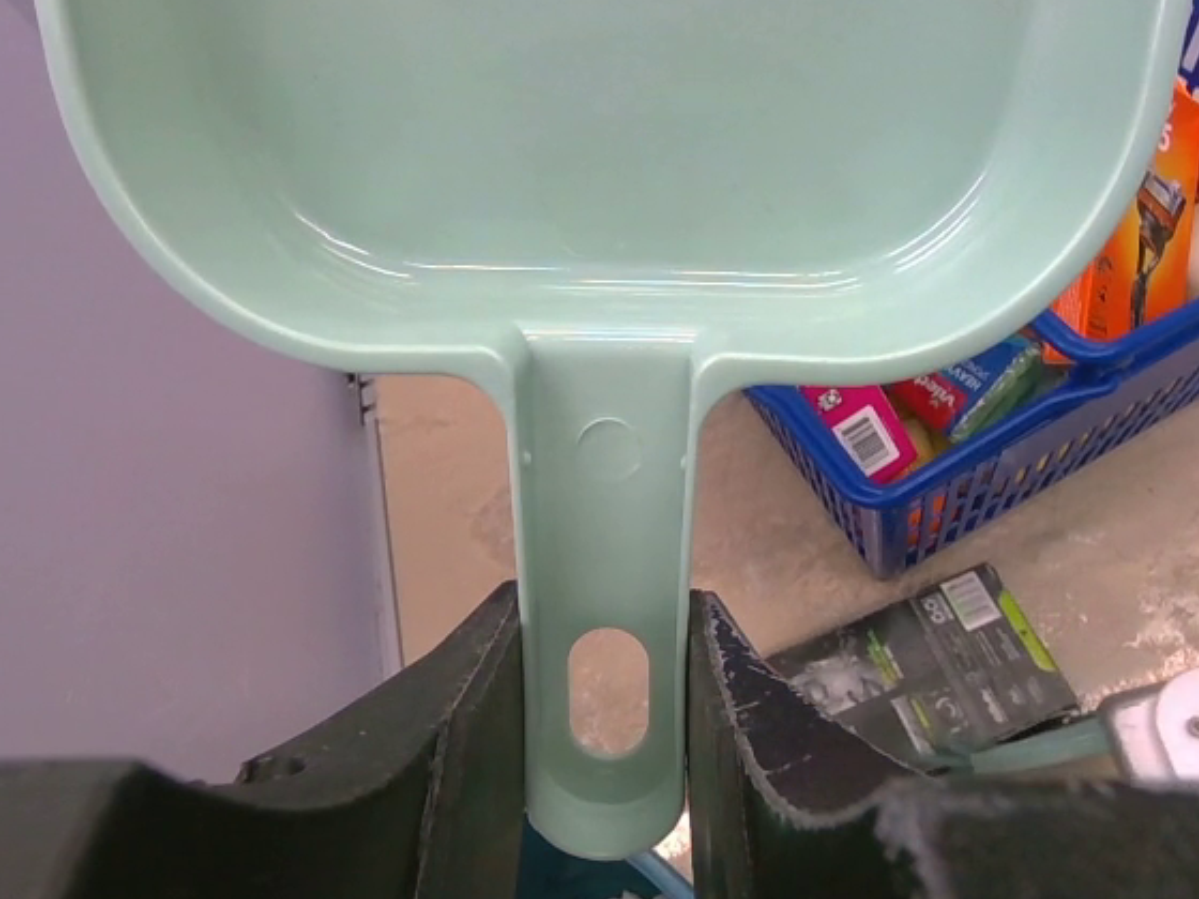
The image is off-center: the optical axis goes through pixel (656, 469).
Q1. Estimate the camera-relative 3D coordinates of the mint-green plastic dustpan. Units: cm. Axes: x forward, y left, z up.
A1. (13.2, 0.6, 4.4)

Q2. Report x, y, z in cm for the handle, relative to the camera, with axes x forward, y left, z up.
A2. (12.0, 0.8, 0.7)

